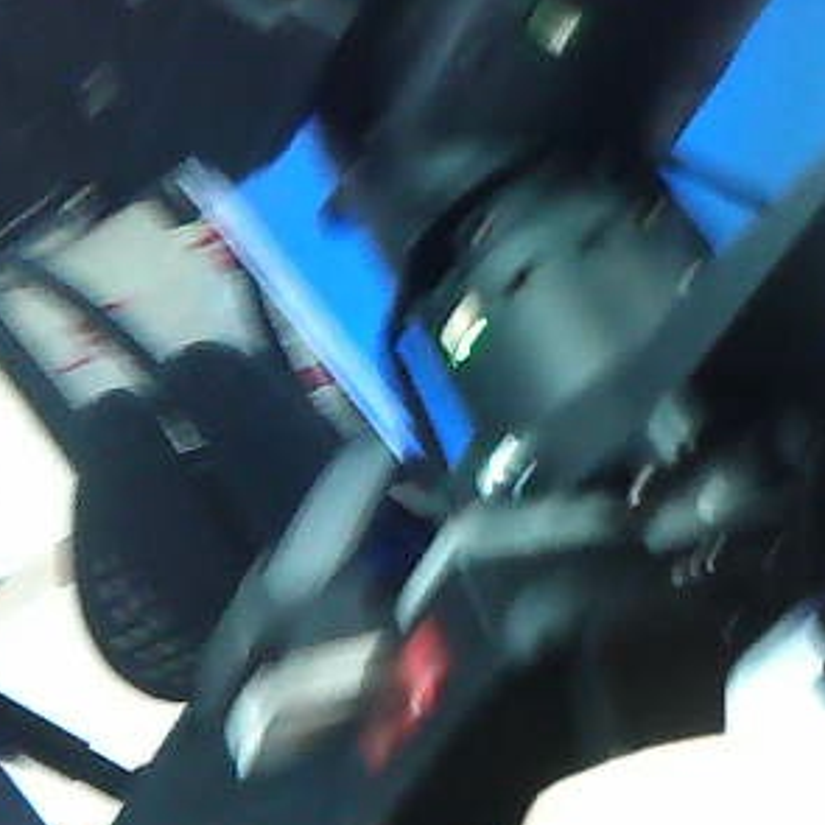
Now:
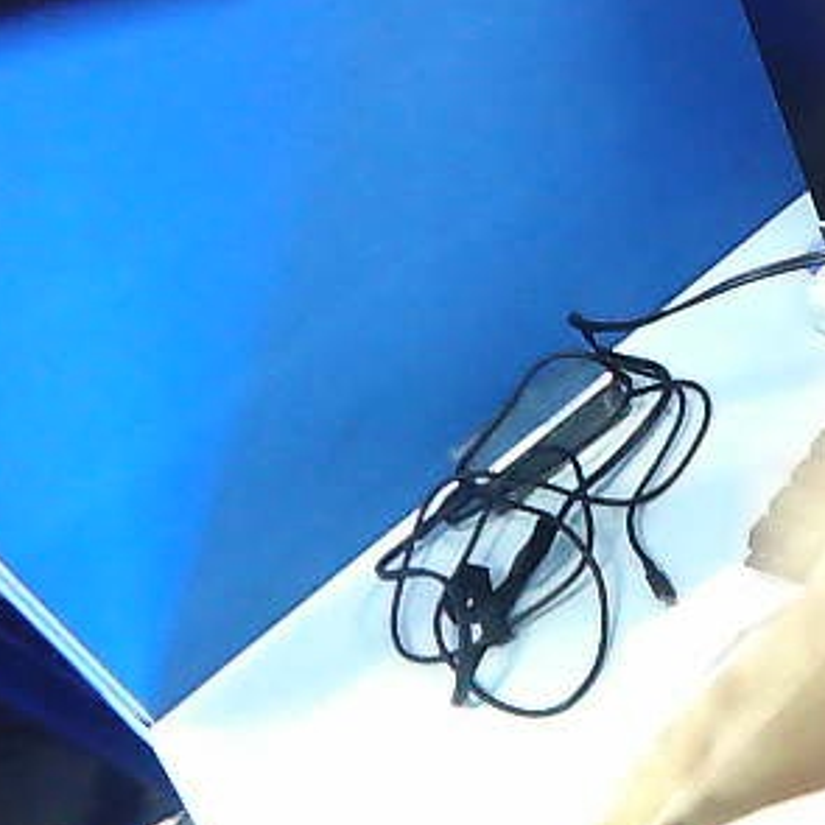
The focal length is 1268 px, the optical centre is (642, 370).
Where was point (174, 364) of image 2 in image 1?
hidden
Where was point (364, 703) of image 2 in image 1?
[779, 660]
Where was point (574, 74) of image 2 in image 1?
out of view
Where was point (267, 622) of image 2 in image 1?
hidden
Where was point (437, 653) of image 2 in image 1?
out of view
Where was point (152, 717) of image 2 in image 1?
hidden
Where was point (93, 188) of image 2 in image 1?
hidden
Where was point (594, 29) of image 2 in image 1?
out of view
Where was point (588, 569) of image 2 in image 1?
out of view
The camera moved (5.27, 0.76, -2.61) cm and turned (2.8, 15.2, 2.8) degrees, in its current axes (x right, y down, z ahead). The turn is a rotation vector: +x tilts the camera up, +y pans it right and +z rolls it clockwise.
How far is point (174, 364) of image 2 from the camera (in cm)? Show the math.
Match in image 1: hidden, so can't triangulate
Depth ≈ 69.3 cm
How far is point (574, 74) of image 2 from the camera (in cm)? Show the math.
Match in image 1: out of view, so can't triangulate
Depth ≈ 78.7 cm
